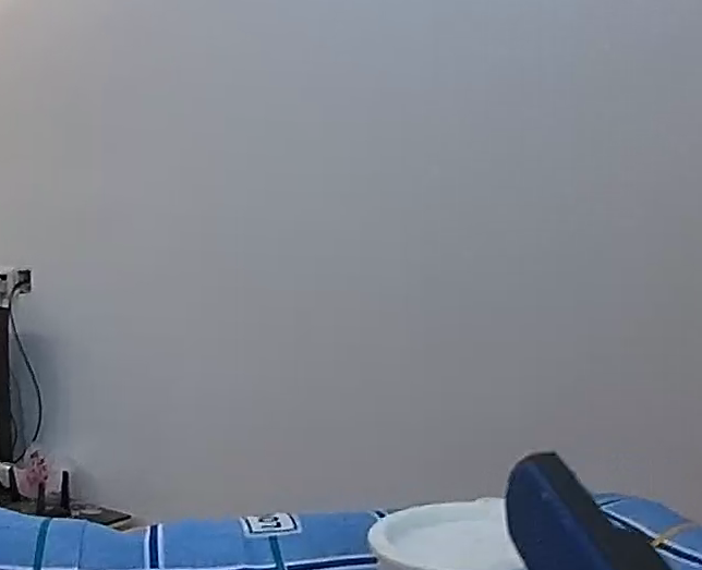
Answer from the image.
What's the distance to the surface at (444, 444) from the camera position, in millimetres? Roughly 1261 mm.
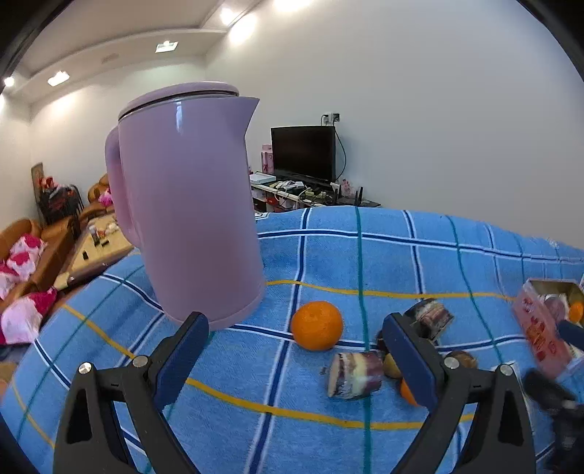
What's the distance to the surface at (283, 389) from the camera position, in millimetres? Roughly 155 mm.
